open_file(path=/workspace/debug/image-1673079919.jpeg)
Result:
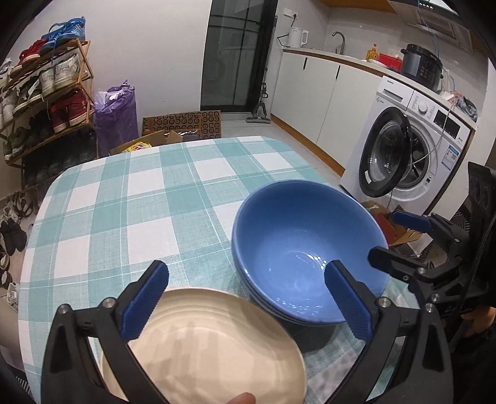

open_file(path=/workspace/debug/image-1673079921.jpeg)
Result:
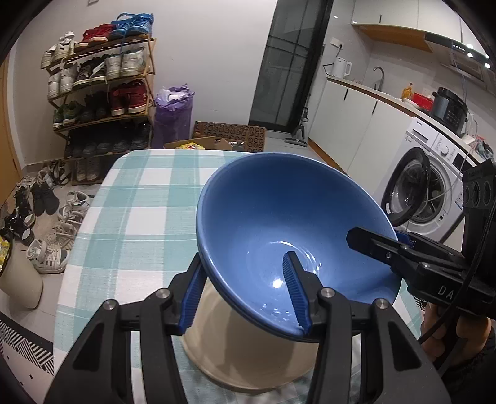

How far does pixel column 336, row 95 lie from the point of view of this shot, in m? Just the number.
1.547
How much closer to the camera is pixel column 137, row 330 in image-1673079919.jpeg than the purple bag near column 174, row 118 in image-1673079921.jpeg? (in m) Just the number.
0.747
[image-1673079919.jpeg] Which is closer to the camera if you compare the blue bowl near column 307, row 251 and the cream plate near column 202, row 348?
cream plate
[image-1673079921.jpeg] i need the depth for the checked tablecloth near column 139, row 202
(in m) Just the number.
0.358
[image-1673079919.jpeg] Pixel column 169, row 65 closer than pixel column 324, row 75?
Yes
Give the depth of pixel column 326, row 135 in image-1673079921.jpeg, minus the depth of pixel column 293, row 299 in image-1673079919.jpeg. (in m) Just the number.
1.594
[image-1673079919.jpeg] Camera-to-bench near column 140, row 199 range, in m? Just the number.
0.311
